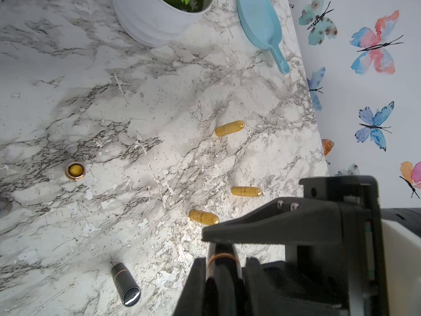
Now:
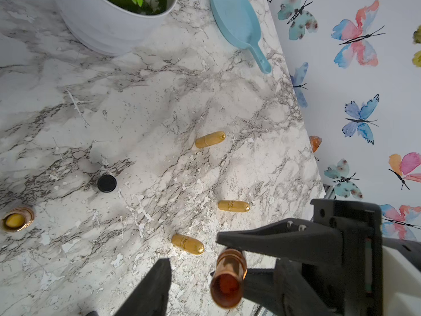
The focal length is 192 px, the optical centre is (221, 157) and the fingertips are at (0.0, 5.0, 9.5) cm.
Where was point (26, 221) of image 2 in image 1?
[83, 171]
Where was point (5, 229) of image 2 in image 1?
[68, 176]
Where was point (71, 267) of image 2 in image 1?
[107, 222]
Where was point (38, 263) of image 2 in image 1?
[82, 214]
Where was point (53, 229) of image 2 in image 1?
[95, 187]
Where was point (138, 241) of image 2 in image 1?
[161, 210]
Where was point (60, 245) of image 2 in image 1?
[100, 202]
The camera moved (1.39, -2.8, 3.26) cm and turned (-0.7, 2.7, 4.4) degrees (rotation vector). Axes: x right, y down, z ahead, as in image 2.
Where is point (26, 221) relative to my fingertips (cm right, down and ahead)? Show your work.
Match in image 1: (83, 171)
Lens distortion: small
With the camera's turn undone = (83, 171) rotated by (0.7, -2.7, -4.4) degrees = (70, 180)
Parallax in x = 70 - 26 = 44 px
Pixels from centre = 70 - 221 = -151 px
Depth = (focal length * move right - pixels from centre * move ahead) / parallax = (192 * 1.39 - (-151) * 3.26) / 44 = (266.88 - (-492.26)) / 44 = 759.14 / 44 = 17.3 cm
Right of the camera ~ -17.7 cm
Down from the camera ~ 5.3 cm
Offset = (right, down, depth) - fingertips = (-17.7, 5.3, 17.3) - (0.0, 5.0, 9.5) = (-17.7, 0.3, 7.8) cm
Would closing now pinch that exact spot? no
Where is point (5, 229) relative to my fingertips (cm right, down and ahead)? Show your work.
Match in image 1: (68, 176)
Lens distortion: small
With the camera's turn undone = (68, 176) rotated by (0.7, -2.7, -4.4) degrees = (55, 187)
Parallax in x = 55 - 5 = 50 px
Pixels from centre = 55 - 221 = -166 px
Depth = (focal length * move right - pixels from centre * move ahead) / parallax = (192 * 1.39 - (-166) * 3.26) / 50 = (266.88 - (-541.16)) / 50 = 808.04 / 50 = 16.2 cm
Right of the camera ~ -18.3 cm
Down from the camera ~ 5.7 cm
Offset = (right, down, depth) - fingertips = (-18.3, 5.7, 16.2) - (0.0, 5.0, 9.5) = (-18.3, 0.7, 6.7) cm
Would closing now pinch that exact spot? no
